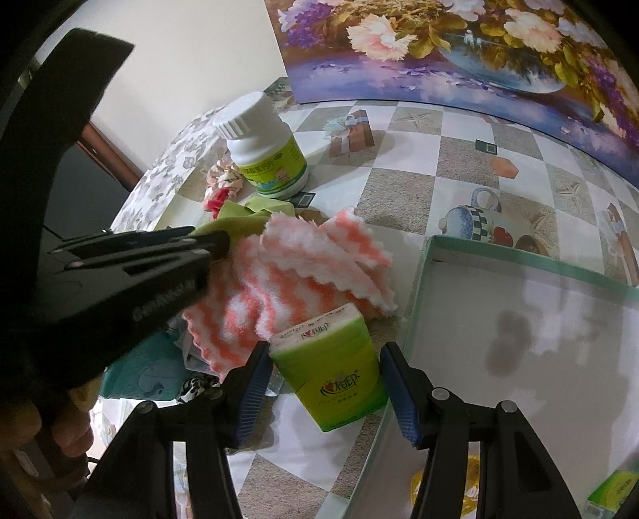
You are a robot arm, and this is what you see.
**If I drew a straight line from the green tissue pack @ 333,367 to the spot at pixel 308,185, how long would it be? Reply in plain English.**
The direct distance between the green tissue pack @ 333,367 and the spot at pixel 308,185 works out to 18.0 cm.

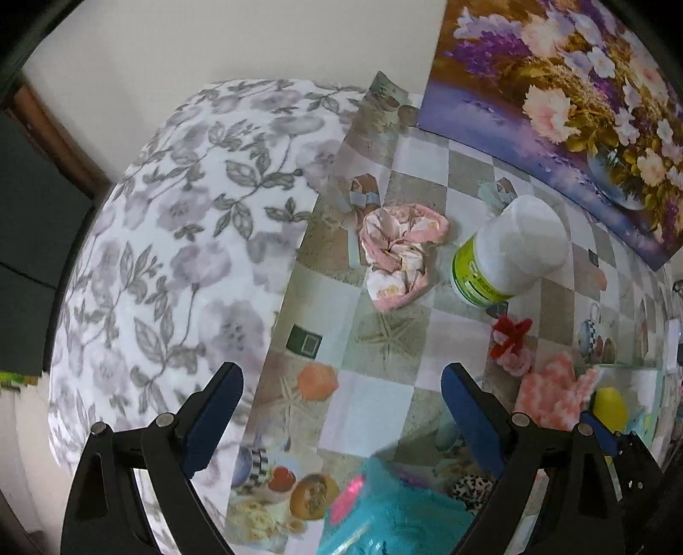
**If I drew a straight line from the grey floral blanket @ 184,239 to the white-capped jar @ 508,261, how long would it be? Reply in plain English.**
The direct distance between the grey floral blanket @ 184,239 and the white-capped jar @ 508,261 works out to 27.6 cm.

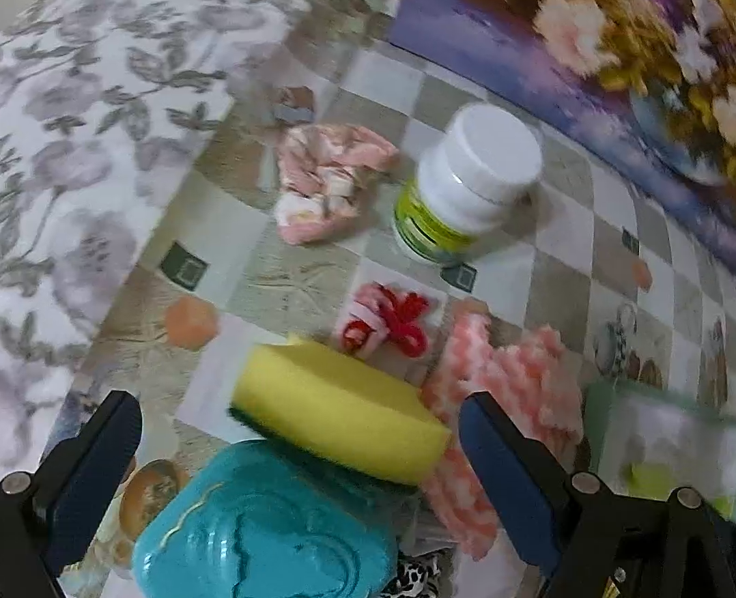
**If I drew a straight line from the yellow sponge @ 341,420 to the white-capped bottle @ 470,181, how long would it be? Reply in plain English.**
The direct distance between the yellow sponge @ 341,420 and the white-capped bottle @ 470,181 works out to 12.4 cm.

